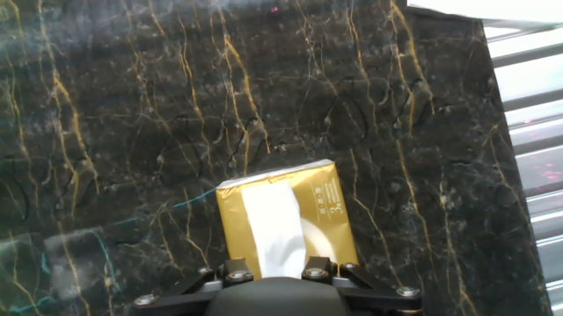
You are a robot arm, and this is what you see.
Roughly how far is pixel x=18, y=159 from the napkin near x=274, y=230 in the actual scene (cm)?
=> 24.1 cm
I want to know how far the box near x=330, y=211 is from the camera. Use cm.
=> 28.9 cm
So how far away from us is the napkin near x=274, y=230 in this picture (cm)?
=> 24.5 cm
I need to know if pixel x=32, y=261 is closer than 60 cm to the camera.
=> Yes
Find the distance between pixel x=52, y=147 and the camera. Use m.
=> 0.338 m
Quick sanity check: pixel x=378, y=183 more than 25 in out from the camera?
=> No
